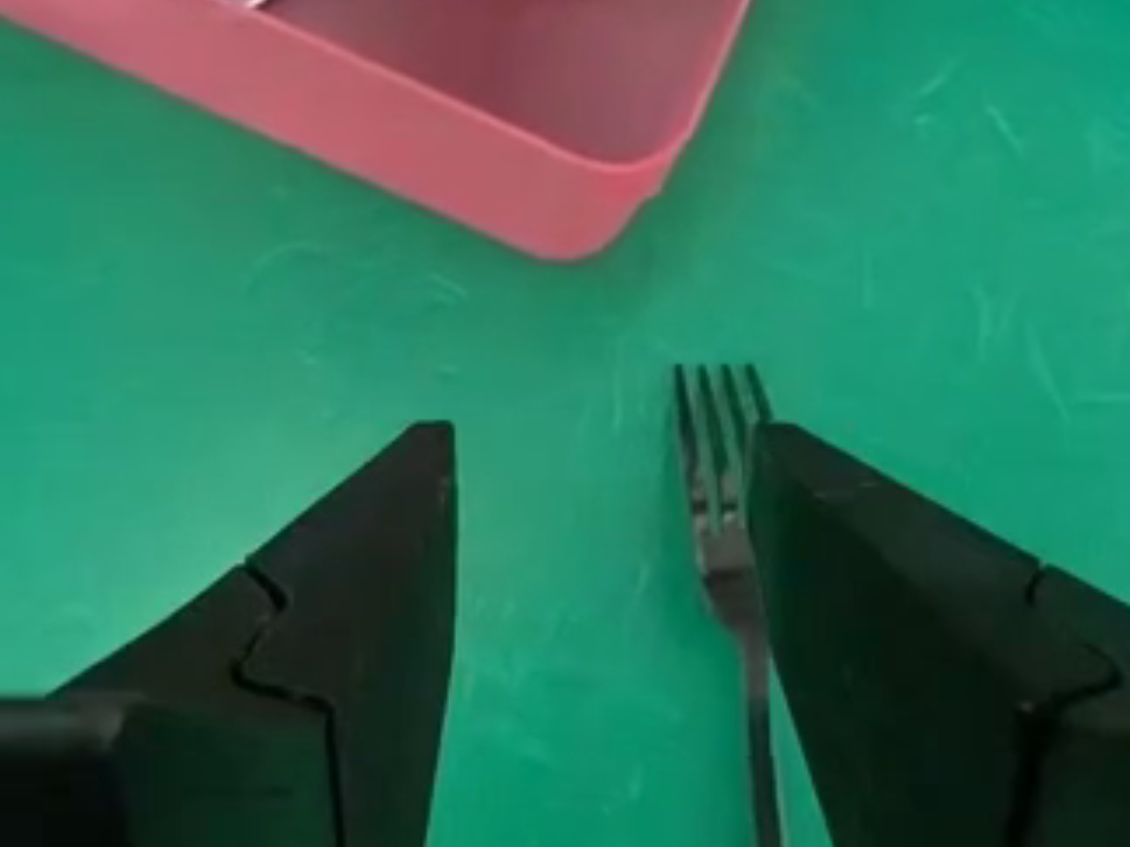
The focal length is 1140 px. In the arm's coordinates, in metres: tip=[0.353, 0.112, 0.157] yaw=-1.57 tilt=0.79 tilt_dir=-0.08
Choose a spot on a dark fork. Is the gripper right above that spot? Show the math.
Dark fork: at (718, 393)
Spot straight below the gripper: (492, 665)
Gap right in the picture ≈ 0.056 m
Gap up in the picture ≈ 0.065 m
Picture right, in the arm's axes = (cos(yaw), sin(yaw)) = (cos(-1.57), sin(-1.57)) = (0.001, -1.000)
Picture up, in the arm's axes = (-sin(yaw), cos(yaw)) = (1.000, 0.001)
Move = gap right × picture right + gap up × picture up = 0.056 × (0.001, -1.000) + 0.065 × (1.000, 0.001) = (0.065, -0.056) m
New position = tip + move = (0.353, 0.112) + (0.065, -0.056) = (0.418, 0.056) m
Length of the move = √(0.065² + (-0.056)²) = 0.086 m
Lined up (within 0.02 m)? 0.086 ≥ 0.02, so no
